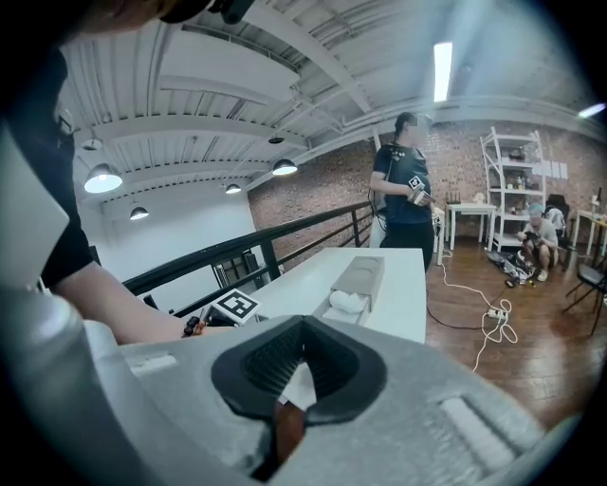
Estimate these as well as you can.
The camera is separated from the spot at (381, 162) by 80 cm.
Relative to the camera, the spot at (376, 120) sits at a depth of 187 cm.
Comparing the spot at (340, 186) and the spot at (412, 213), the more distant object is the spot at (340, 186).
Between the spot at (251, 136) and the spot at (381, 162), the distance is 228 cm.
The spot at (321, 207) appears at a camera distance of 344 cm.
